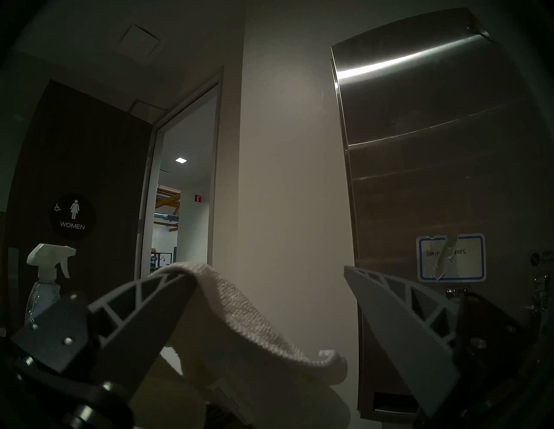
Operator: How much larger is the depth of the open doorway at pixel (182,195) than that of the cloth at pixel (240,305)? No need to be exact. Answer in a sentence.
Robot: The open doorway at pixel (182,195) sits deeper in the scene than the cloth at pixel (240,305), by 402 cm.
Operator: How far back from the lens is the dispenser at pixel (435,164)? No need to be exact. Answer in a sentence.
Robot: The range from the camera to the dispenser at pixel (435,164) is 26 cm.
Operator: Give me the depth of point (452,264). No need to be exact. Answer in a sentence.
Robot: Measured from the camera, point (452,264) is 23 cm away.
